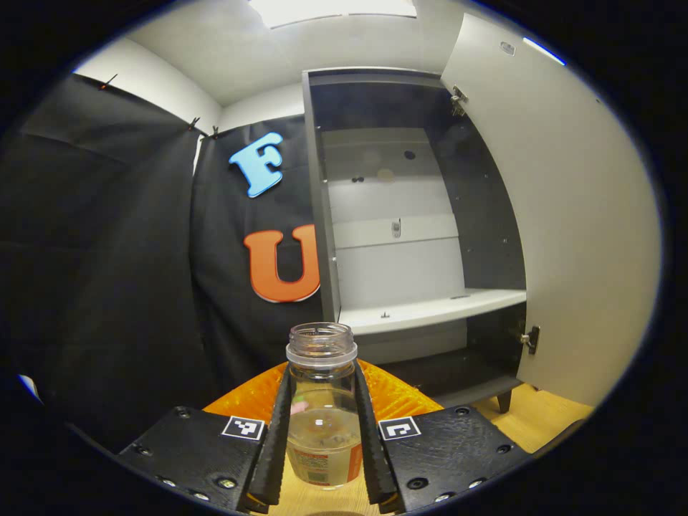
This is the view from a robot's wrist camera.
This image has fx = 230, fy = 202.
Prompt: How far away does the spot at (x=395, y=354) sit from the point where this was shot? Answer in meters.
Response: Close to 0.561 meters.

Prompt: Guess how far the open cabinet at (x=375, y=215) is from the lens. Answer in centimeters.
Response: Estimated at 59.8 centimeters.

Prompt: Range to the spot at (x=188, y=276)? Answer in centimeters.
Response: Depth: 74.5 centimeters.

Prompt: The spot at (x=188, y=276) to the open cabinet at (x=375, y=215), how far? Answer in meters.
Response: Best guess: 0.738 meters.

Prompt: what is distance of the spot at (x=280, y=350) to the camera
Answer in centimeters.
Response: About 76.3 centimeters from the camera.

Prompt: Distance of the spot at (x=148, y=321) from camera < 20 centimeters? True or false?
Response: false

